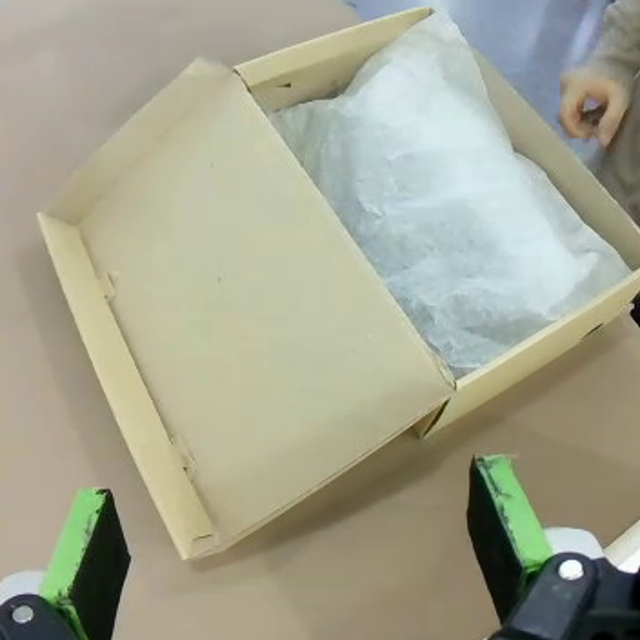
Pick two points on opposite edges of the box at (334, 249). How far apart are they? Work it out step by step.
True size ≈ 33.5 cm
Edges: (235, 67), (434, 431)
Size in the image = √((434 − 235)² + (431 − 67)²) = 415 px
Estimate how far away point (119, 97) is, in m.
0.697
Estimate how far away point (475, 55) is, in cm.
56.6
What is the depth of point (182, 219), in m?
0.537
